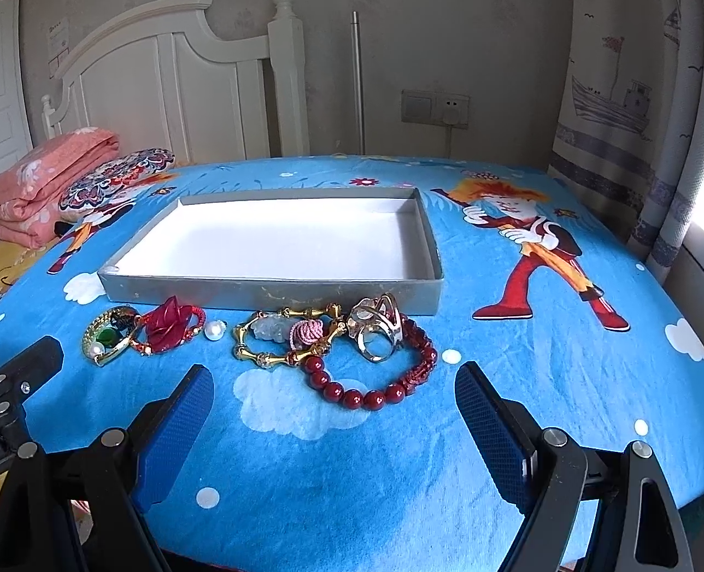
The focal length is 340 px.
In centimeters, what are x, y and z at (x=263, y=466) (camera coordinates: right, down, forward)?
(-4.5, 9.4, 15.2)

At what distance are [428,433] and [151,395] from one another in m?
0.172

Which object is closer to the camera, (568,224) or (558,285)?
(558,285)

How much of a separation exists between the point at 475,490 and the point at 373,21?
937 millimetres

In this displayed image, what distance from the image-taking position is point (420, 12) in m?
0.623

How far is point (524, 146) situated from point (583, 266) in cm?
61.7

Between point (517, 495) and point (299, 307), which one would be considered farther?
point (299, 307)

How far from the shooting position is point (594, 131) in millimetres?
422

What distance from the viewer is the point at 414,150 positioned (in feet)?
2.785

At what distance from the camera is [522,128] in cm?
72.6

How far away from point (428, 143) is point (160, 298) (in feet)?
2.581

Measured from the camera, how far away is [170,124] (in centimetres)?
93.8

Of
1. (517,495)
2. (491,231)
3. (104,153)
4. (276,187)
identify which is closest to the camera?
(517,495)

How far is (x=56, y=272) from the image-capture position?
308 millimetres

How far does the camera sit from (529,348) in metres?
0.211

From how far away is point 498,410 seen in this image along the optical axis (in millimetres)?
83

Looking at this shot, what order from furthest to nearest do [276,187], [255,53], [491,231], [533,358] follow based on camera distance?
[255,53] → [276,187] → [491,231] → [533,358]

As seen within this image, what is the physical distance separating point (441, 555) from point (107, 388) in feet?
0.753

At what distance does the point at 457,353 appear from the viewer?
0.213 m

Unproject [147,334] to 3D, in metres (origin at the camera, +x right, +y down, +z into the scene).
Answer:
(-0.147, 0.036, 0.210)

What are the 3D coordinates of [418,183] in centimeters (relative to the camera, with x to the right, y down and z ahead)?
(9.6, -14.7, 46.3)

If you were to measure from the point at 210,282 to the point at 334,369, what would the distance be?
0.364 feet

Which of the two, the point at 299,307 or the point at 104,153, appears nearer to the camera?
the point at 299,307
